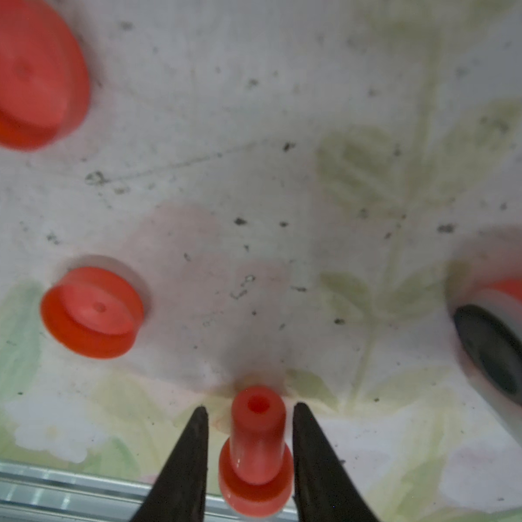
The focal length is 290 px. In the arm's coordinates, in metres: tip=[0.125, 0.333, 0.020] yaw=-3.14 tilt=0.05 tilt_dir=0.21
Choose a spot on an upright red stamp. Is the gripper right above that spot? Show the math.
Upright red stamp: pixel (255, 456)
Where the gripper would land: (249, 421)
Error right in the picture ≈ 0.003 m
Error up in the picture ≈ -0.002 m
Picture right, in the arm's axes = (cos(yaw), sin(yaw)) = (cos(-3.14), sin(-3.14)) = (-1.000, -0.002)
Picture up, in the arm's axes = (-sin(yaw), cos(yaw)) = (0.002, -1.000)
Move = error right · picture right + error up · picture up = 0.003 · (-1.000, -0.002) + (-0.002) · (0.002, -1.000) = (-0.003, 0.002) m
Target = tip + move = (0.125, 0.333) + (-0.003, 0.002) = (0.122, 0.335) m
Distance to move = √((-0.003)² + 0.002²) = 0.004 m
Lined up (within 0.02 m)? 0.004 < 0.02, so yes
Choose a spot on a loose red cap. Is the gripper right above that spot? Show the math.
Loose red cap: pixel (93, 312)
Where the gripper would land: (249, 421)
Error right in the picture ≈ -0.047 m
Error up in the picture ≈ 0.034 m
Picture right, in the arm's axes = (cos(yaw), sin(yaw)) = (cos(-3.14), sin(-3.14)) = (-1.000, -0.002)
Picture up, in the arm's axes = (-sin(yaw), cos(yaw)) = (0.002, -1.000)
Move = error right · picture right + error up · picture up = -0.047 · (-1.000, -0.002) + 0.034 · (0.002, -1.000) = (0.047, -0.034) m
Target = tip + move = (0.125, 0.333) + (0.047, -0.034) = (0.172, 0.299) m
Distance to move = √(0.047² + (-0.034)²) = 0.058 m
Lined up (within 0.02 m)? 0.058 ≥ 0.02, so no
